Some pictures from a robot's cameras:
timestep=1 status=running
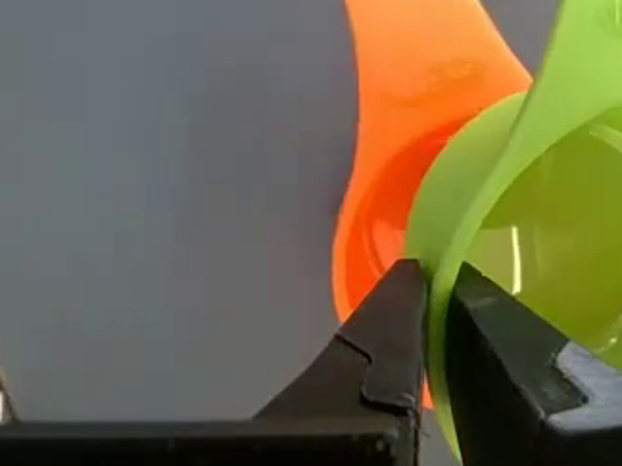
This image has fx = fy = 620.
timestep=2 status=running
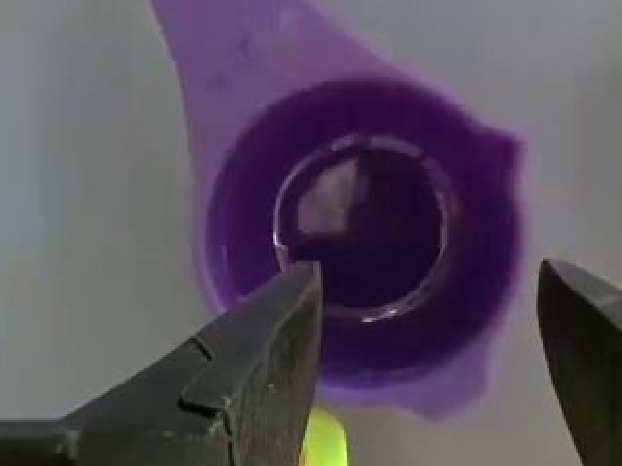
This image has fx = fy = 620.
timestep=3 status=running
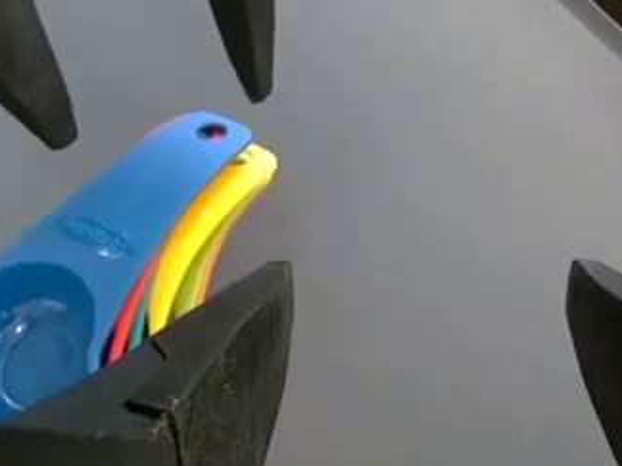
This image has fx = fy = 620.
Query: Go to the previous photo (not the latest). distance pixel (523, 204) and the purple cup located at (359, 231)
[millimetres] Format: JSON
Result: {"answer_mm": 43}
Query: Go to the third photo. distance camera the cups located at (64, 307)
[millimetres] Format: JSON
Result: {"answer_mm": 185}
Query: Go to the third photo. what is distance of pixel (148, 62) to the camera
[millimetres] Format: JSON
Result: {"answer_mm": 309}
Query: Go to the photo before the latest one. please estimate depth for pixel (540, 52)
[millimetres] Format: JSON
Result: {"answer_mm": 158}
